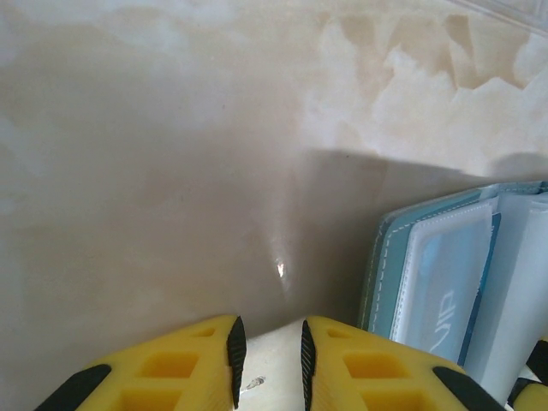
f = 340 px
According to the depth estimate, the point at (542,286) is 128 millimeters from the camera.
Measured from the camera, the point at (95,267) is 73 millimeters away.
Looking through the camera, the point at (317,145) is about 88 millimeters away.
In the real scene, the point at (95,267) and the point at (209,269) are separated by 26 millimeters, point to point.
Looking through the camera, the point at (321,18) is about 79 millimeters away.
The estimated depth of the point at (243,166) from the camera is 81 millimeters.
